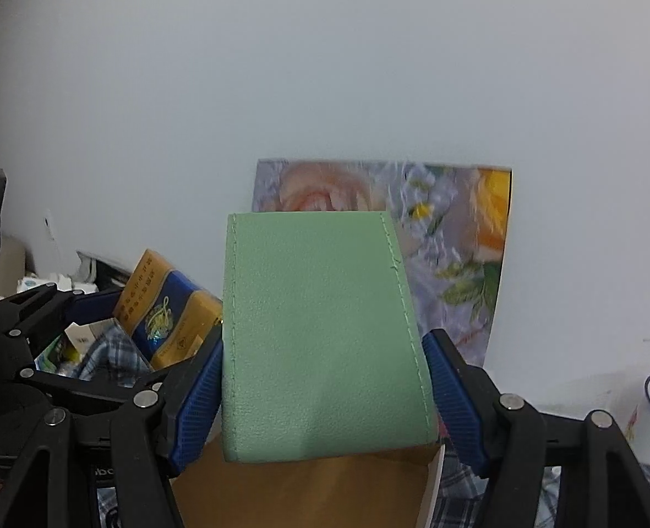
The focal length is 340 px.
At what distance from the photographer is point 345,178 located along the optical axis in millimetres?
353

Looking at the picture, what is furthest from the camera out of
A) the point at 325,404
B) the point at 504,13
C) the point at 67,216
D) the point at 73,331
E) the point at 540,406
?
the point at 67,216

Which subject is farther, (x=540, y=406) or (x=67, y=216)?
(x=67, y=216)

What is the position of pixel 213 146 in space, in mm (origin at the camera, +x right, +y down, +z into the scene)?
(-156, -162, 434)

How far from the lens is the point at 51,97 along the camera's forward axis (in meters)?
0.622

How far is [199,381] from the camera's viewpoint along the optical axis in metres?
0.087

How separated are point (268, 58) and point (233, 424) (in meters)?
0.411

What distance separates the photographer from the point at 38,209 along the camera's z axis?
31.02 inches

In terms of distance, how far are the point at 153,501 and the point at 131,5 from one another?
74.8cm

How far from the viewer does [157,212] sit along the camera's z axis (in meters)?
0.519

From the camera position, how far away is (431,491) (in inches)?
9.36

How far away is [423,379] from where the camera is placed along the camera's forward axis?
0.109 metres

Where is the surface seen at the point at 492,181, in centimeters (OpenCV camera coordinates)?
(16.0, -7.6, 28.7)

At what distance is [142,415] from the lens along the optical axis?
0.070 metres

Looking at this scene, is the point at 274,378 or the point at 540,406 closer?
the point at 274,378

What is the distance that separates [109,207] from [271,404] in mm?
657

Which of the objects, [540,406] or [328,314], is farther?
[540,406]

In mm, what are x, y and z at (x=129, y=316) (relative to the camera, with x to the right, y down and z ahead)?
(-116, 33, 176)

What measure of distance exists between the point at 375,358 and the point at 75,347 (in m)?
0.504

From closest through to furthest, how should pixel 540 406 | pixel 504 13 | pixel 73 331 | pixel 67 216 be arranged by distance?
1. pixel 504 13
2. pixel 540 406
3. pixel 73 331
4. pixel 67 216

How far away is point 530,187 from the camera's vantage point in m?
0.293

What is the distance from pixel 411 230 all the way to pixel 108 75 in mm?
645

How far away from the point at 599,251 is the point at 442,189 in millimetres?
195
